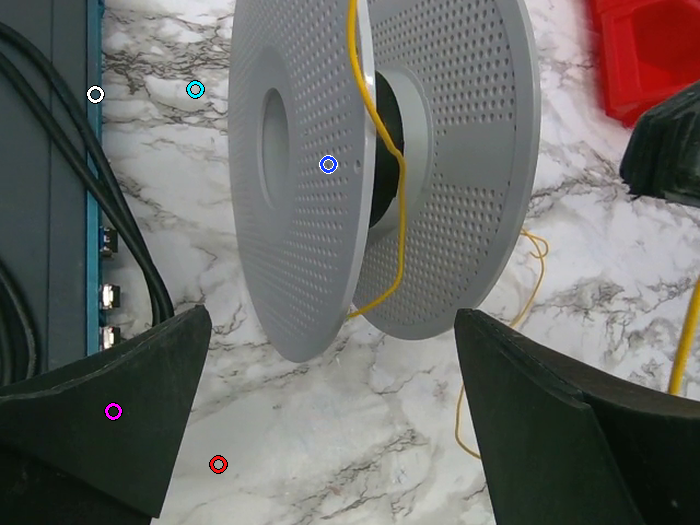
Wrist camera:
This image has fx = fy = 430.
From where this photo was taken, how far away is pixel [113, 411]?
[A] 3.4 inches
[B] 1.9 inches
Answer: A
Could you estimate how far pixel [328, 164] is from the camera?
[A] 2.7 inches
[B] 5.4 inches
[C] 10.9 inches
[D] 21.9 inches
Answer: B
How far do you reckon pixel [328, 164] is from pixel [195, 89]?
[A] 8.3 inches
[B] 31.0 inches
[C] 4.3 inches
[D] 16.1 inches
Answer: A
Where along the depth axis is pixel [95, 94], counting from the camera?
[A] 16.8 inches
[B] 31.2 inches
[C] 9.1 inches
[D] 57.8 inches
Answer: C
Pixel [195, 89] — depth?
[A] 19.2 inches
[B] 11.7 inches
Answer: B
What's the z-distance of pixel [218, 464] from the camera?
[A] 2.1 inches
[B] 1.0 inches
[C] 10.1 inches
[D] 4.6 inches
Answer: C
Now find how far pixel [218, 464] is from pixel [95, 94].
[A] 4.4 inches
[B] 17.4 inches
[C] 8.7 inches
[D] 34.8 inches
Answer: C
